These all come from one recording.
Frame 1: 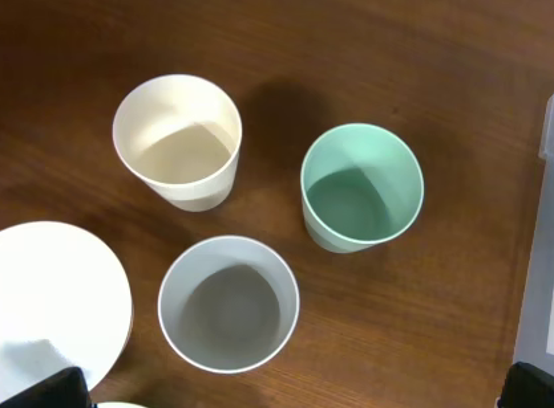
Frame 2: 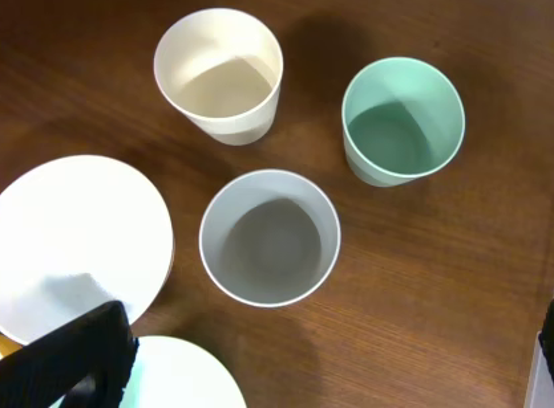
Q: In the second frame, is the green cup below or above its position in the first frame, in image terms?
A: above
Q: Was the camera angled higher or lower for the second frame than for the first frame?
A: lower
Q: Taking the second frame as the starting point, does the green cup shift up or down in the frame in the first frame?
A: down
